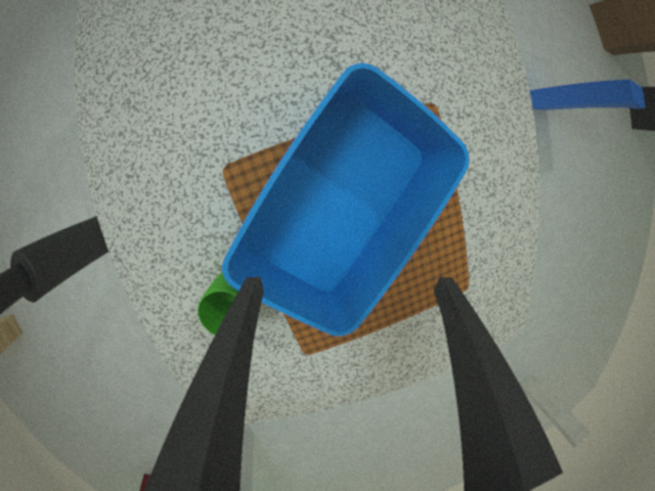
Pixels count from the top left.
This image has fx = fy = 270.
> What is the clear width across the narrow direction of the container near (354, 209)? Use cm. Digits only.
12.1
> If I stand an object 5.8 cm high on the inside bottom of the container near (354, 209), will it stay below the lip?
Yes
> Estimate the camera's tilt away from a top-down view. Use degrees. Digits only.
19
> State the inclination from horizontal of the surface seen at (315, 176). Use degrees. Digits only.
0
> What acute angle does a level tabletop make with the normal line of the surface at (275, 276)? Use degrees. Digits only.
0
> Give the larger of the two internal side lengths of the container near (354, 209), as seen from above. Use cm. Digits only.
19.6
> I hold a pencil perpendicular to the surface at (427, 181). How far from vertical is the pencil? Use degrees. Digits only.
90
